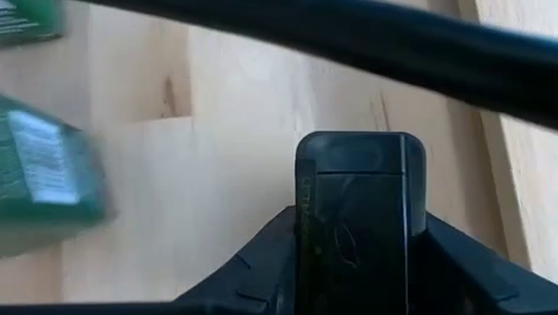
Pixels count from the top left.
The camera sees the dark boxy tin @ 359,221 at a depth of 0.083 meters.
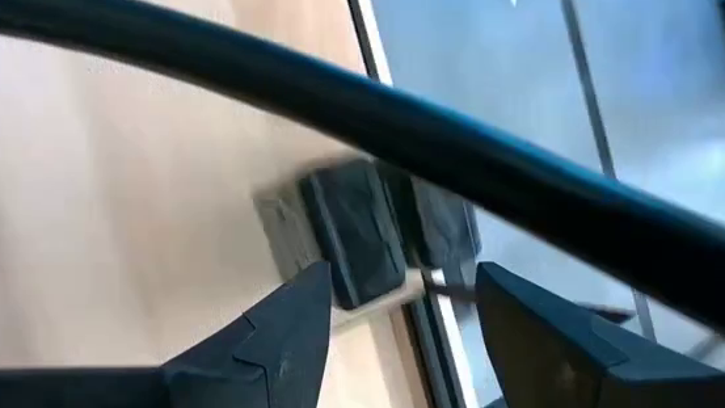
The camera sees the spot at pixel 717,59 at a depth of 2.222 meters.
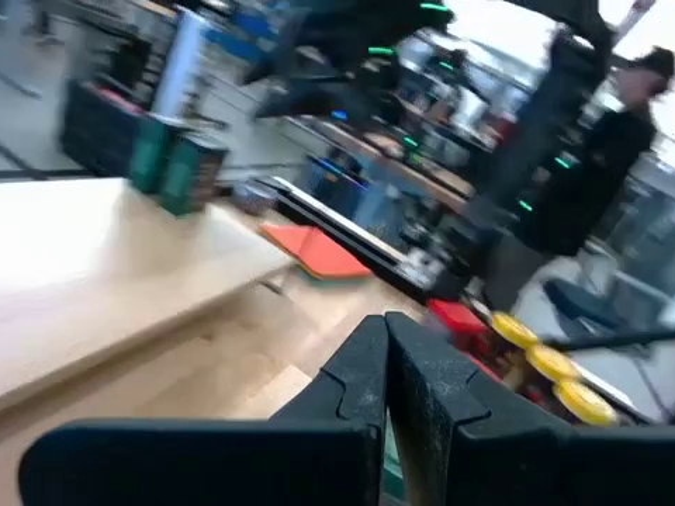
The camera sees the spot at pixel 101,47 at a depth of 3.325 meters.
